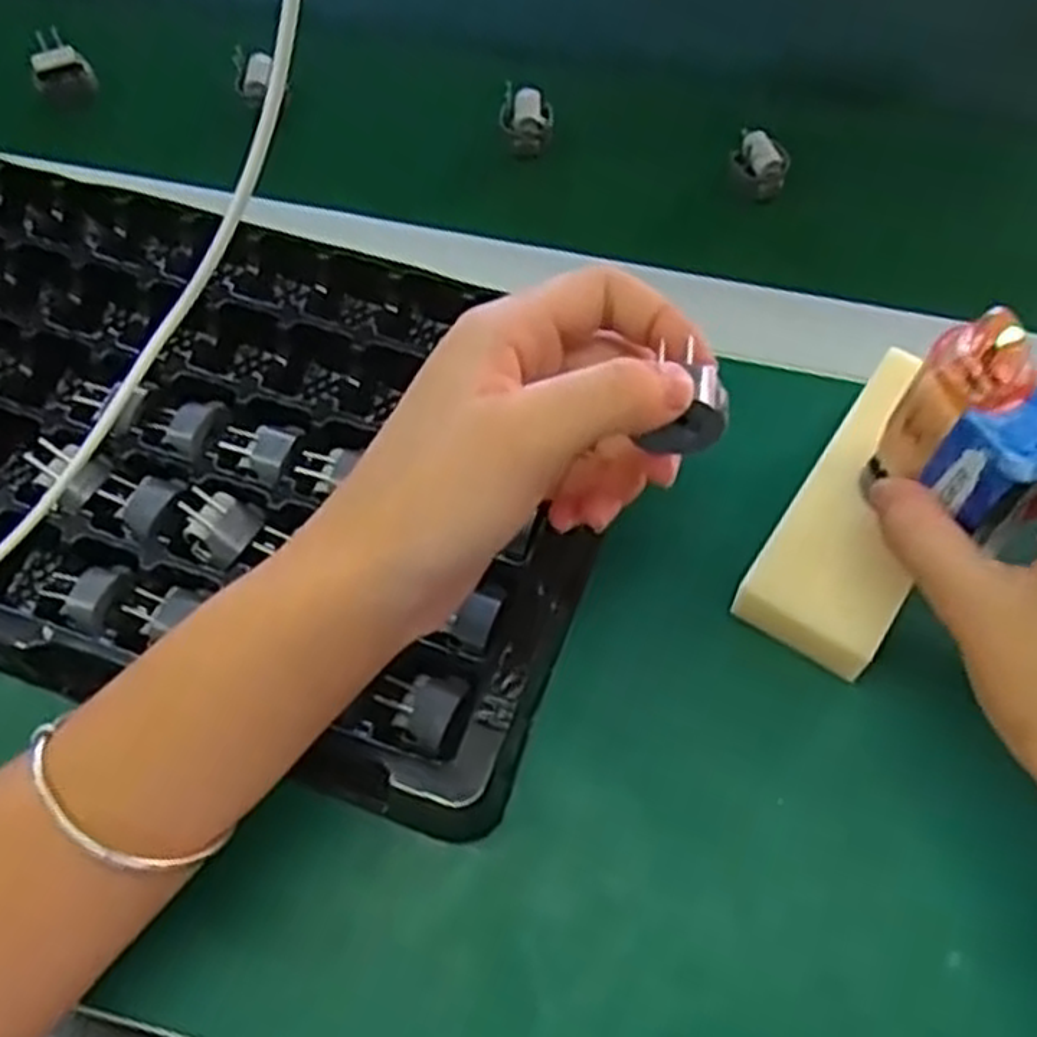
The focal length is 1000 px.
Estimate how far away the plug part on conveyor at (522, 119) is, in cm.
48.8
